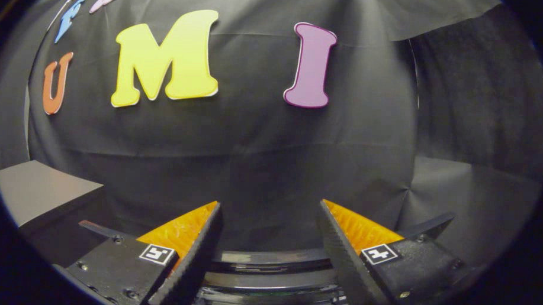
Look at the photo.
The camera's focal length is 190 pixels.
Measure point column 314, row 77 to the booth wall at column 256, row 153, straight line.
about 31 cm

Assess if point column 327, row 78 is at a larger distance from the camera than point column 155, row 67. Reply YES or NO.
YES

Camera-to-booth wall at column 256, row 153 range?
about 56 cm

Compute the depth of point column 314, row 77 in camera coordinates.
about 50 cm

What's the distance to point column 410, row 117 from the camera position?
about 47 cm

Estimate the distance from the camera to point column 182, row 159.
about 52 cm

